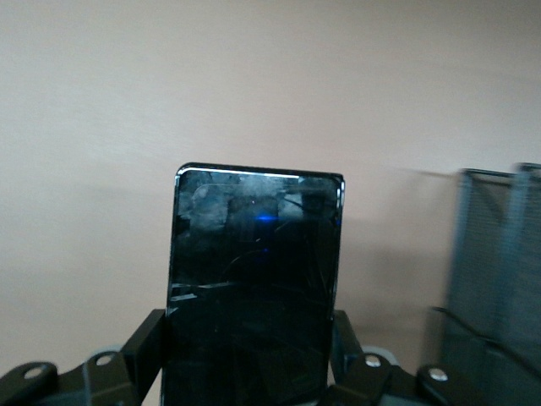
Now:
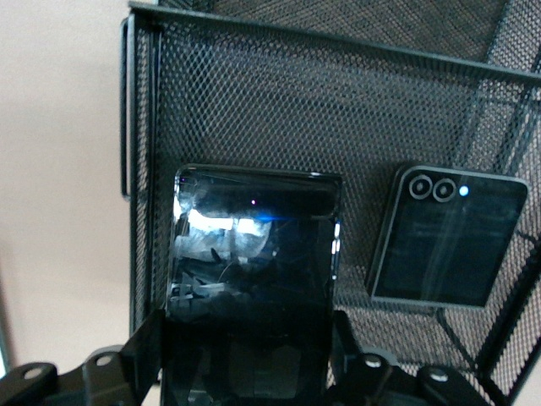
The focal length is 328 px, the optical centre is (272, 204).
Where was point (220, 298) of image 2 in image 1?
moved
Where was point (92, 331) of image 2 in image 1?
out of view
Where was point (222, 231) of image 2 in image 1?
moved
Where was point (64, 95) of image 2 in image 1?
hidden
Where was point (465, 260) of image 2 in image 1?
out of view
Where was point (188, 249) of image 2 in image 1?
moved
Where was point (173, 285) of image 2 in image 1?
moved
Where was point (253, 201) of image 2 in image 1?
moved
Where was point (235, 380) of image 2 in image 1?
moved
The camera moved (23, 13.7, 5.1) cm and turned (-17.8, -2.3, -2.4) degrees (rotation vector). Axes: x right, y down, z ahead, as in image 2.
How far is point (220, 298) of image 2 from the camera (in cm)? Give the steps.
Same point in image 1: it moved, so can't triangulate
Depth by eye ~ 14.0 cm
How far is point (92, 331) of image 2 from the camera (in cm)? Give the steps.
Same point in image 1: out of view, so can't triangulate
Depth by eye ~ 36.7 cm
